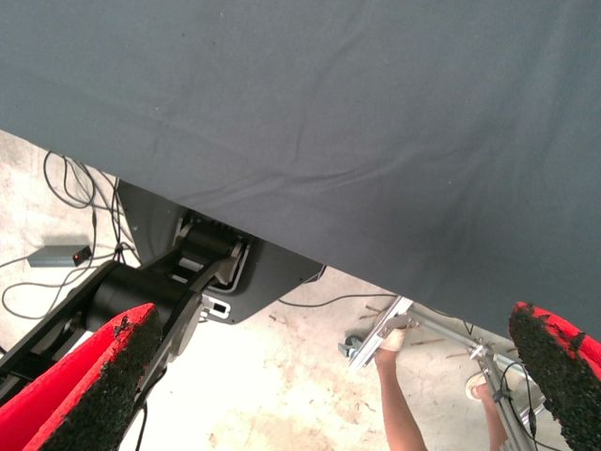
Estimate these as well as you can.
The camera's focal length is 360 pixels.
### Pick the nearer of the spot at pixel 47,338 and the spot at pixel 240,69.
The spot at pixel 240,69.

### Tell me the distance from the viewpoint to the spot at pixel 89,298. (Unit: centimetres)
Approximately 52 cm.

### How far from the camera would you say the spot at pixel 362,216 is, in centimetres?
Approximately 29 cm.

